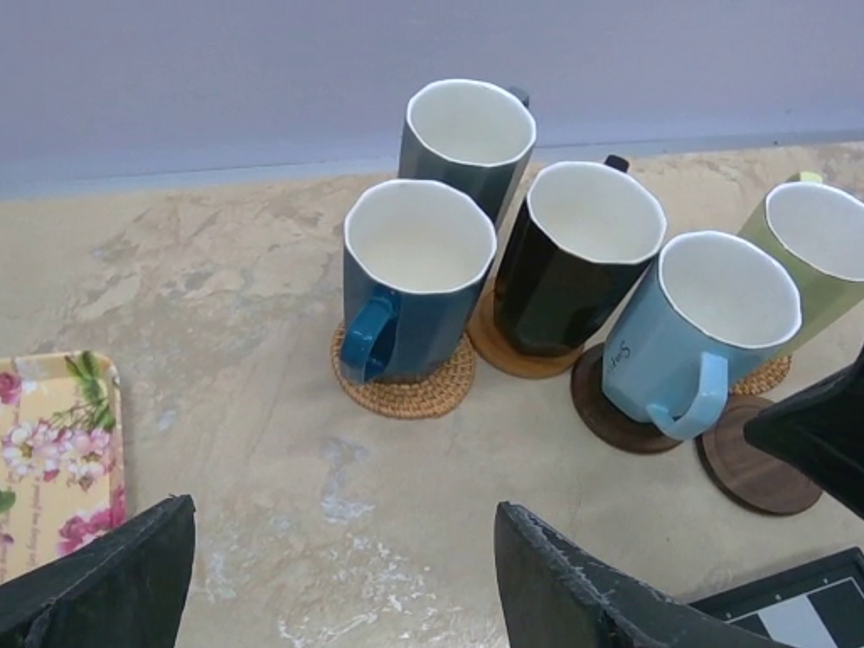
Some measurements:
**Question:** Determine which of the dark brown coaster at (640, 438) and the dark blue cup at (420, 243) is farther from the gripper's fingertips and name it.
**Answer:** dark brown coaster

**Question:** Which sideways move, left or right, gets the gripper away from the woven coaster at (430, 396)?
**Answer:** left

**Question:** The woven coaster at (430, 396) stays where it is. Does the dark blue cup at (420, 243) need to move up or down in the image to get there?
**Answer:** down

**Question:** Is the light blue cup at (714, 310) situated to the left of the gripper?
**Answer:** no

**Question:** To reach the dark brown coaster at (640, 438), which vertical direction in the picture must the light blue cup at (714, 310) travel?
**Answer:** down

